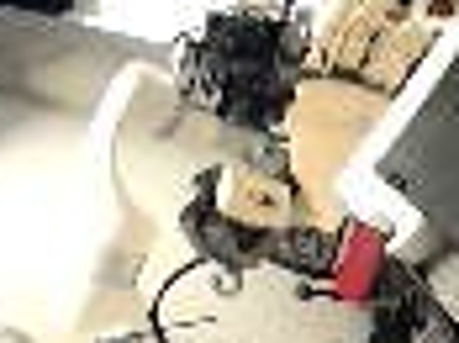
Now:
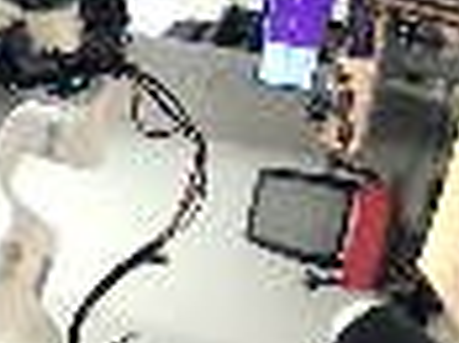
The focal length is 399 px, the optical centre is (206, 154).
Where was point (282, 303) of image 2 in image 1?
[272, 308]
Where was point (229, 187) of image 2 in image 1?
hidden
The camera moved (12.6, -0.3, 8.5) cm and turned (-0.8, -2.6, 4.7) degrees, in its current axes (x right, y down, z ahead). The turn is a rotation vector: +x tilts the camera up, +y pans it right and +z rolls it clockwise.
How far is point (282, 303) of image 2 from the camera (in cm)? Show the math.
Same point in image 1: (272, 308)
Lens distortion: too large to triangulate
Depth by eye ≈ 198.6 cm
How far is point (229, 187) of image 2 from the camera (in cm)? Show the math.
Same point in image 1: hidden, so can't triangulate
Depth by eye ≈ 240.0 cm
